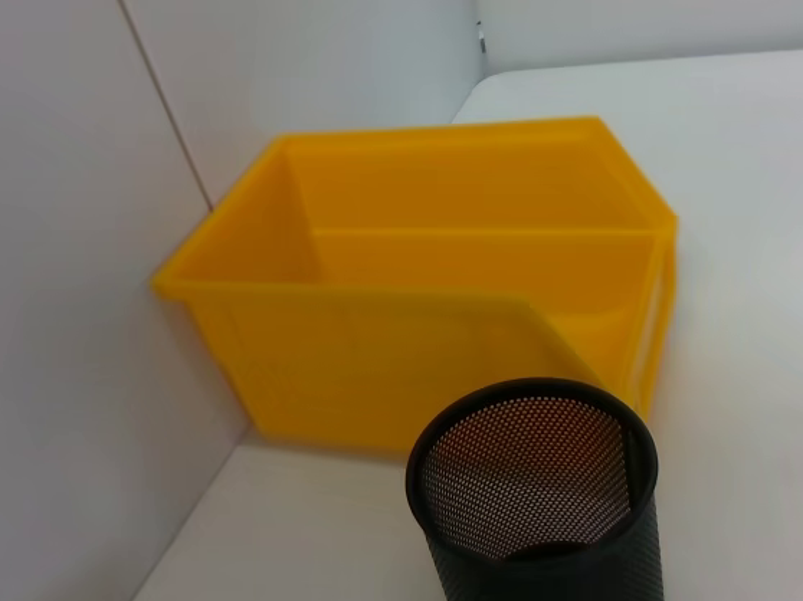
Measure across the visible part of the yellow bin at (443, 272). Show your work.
True size ~ 24.4 cm
Edge pixels: (187, 304), (674, 274)
Size in pixels = sqrt((674 - 187)**2 + (304 - 274)**2) = 488 px
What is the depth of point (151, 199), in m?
0.418
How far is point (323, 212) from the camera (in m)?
0.515
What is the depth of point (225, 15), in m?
0.460
